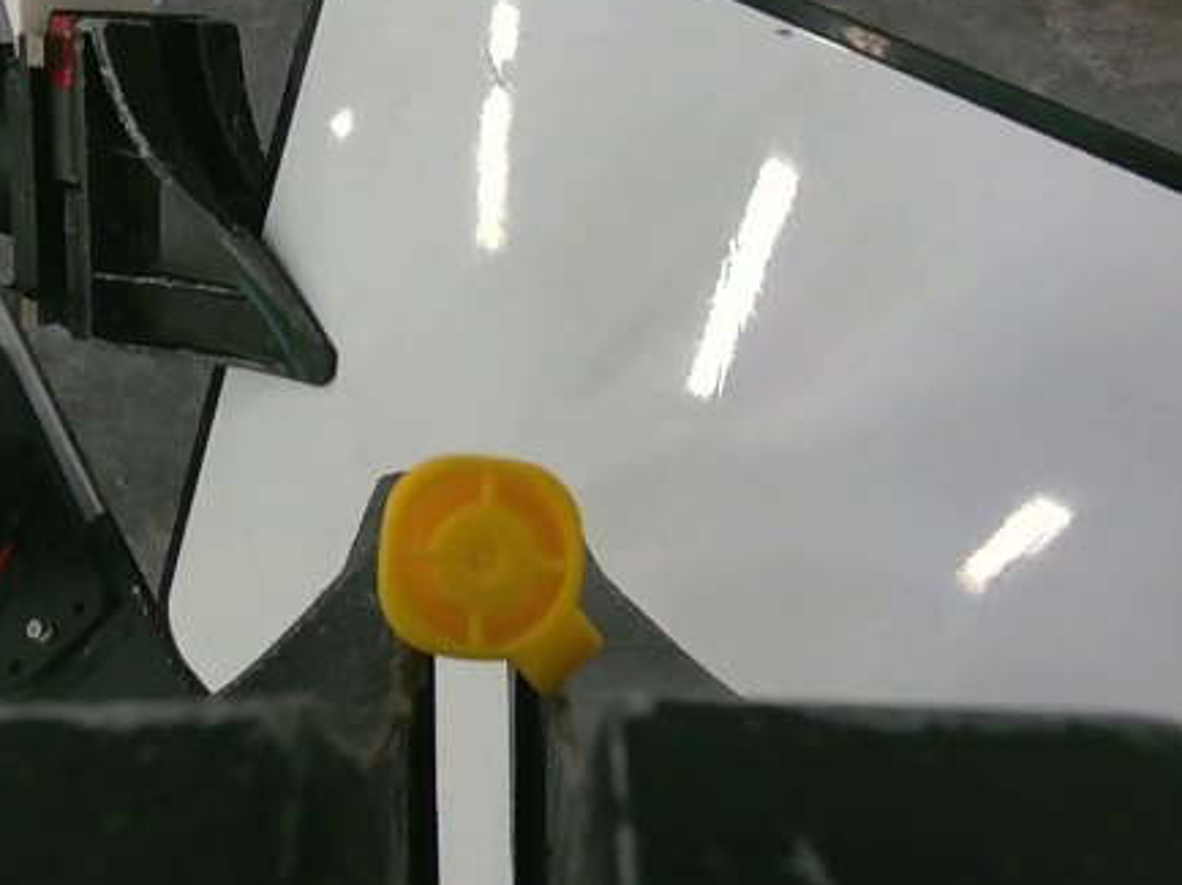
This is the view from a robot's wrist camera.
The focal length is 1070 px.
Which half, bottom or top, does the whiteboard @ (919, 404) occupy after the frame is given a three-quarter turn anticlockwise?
Bottom
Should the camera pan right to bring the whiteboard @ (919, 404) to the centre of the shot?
Yes
